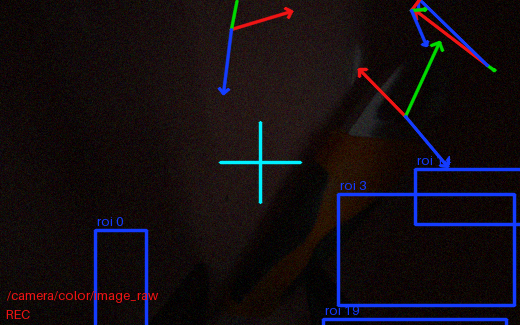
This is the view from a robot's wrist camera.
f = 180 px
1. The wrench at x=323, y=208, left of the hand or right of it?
right
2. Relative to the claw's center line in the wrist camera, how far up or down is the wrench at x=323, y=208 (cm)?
up by 4.6
